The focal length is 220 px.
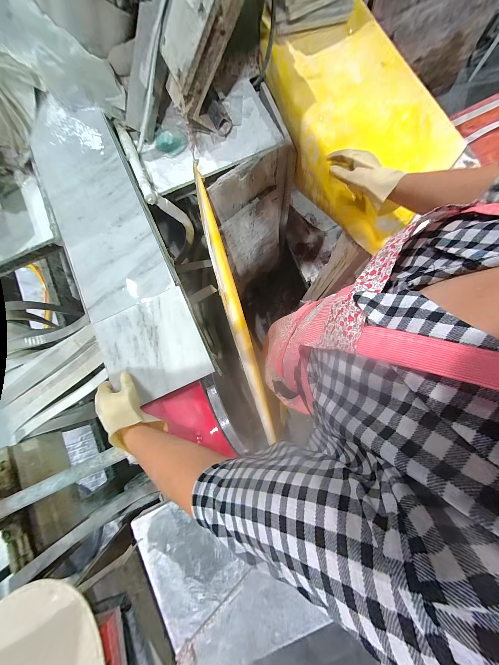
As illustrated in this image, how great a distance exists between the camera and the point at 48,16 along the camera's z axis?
1.577ft

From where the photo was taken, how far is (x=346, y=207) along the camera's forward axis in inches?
21.22

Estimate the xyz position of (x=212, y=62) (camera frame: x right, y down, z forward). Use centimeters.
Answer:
(-7.8, -56.4, 46.3)

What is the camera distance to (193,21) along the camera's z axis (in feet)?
1.38

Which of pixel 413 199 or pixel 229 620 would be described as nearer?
pixel 413 199

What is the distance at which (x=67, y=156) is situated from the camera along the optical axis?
0.56 metres

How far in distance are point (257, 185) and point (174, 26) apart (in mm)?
352

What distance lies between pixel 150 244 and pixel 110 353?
0.852 feet

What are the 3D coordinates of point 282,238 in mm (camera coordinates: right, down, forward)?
(155, -444, 1053)

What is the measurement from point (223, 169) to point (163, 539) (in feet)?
3.09

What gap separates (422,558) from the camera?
0.317ft

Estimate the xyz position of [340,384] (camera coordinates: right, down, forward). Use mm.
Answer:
(79, 45, 193)

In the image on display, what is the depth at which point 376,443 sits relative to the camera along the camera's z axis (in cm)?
13.7

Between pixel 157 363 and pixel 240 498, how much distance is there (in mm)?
320

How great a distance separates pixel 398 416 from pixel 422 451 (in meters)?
0.02

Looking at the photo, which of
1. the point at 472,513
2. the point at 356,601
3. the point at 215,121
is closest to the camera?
the point at 472,513

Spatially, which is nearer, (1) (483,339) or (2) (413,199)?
(1) (483,339)

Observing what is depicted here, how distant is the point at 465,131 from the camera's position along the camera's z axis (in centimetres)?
123.2

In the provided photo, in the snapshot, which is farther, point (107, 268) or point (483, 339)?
point (107, 268)

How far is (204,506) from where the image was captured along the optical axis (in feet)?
0.71

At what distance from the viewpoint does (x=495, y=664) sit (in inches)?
2.84

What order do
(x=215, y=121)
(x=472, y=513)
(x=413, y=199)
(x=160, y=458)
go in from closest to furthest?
1. (x=472, y=513)
2. (x=160, y=458)
3. (x=413, y=199)
4. (x=215, y=121)

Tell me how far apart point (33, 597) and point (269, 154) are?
3.723 ft
